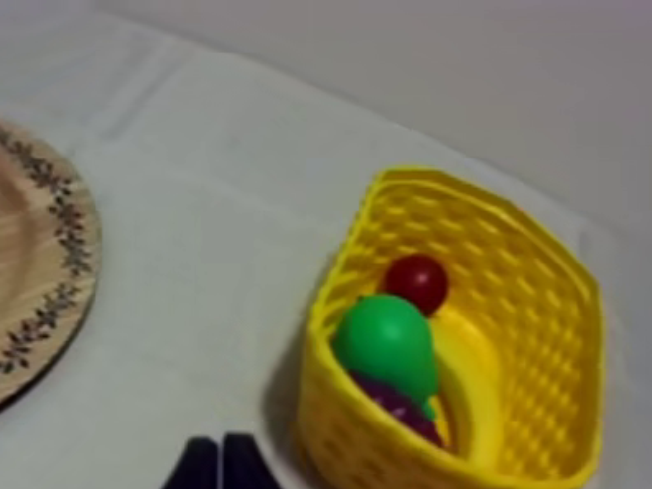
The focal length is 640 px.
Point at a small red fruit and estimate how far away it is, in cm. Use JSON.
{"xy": [417, 280], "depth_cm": 43.4}
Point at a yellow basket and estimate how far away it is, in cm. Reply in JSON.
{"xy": [517, 325], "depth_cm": 44.4}
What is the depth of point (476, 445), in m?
0.380
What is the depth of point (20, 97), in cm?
51.4
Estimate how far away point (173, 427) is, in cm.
36.8
